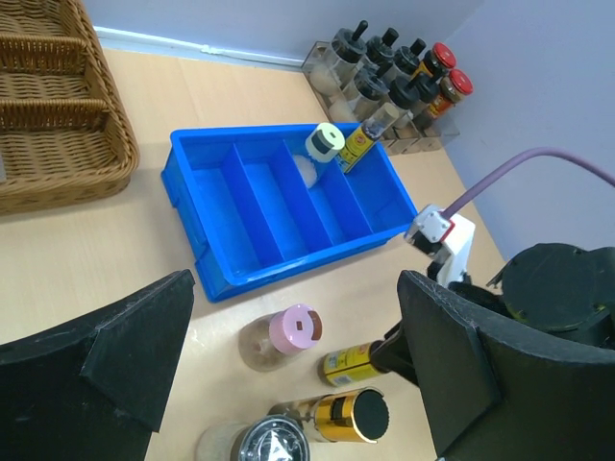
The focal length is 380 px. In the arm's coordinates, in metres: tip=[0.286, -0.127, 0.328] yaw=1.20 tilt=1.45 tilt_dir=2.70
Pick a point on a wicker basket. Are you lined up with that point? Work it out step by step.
Wicker basket: at (69, 151)
Where the gripper would land if lowered straight down: (156, 390)
Gap right in the image: about -0.151 m
Gap up in the image: about 0.251 m
Image right, in the arm's axes = (cos(yaw), sin(yaw)) = (cos(1.20), sin(1.20)) = (0.362, 0.932)
Image up, in the arm's axes = (-sin(yaw), cos(yaw)) = (-0.932, 0.362)
Move = gap right * image right + gap up * image up = -0.151 * (0.362, 0.932) + 0.251 * (-0.932, 0.362) = (-0.289, -0.050) m
New position = tip + move = (0.286, -0.127) + (-0.289, -0.050) = (-0.003, -0.177) m
Distance to move = sqrt((-0.289)^2 + (-0.050)^2) = 0.293 m
Lined up (within 0.02 m)? 0.293 >= 0.02, so no
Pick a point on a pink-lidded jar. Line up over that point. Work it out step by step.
Pink-lidded jar: at (276, 336)
Where the gripper would land if lowered straight down: (156, 390)
Gap right in the image: about 0.093 m
Gap up in the image: about 0.047 m
Image right, in the arm's axes = (cos(yaw), sin(yaw)) = (cos(1.20), sin(1.20)) = (0.362, 0.932)
Image up, in the arm's axes = (-sin(yaw), cos(yaw)) = (-0.932, 0.362)
Move = gap right * image right + gap up * image up = 0.093 * (0.362, 0.932) + 0.047 * (-0.932, 0.362) = (-0.010, 0.104) m
New position = tip + move = (0.286, -0.127) + (-0.010, 0.104) = (0.276, -0.023) m
Distance to move = sqrt((-0.010)^2 + 0.104^2) = 0.104 m
Lined up before moving (within 0.02 m)? 0.104 >= 0.02, so no
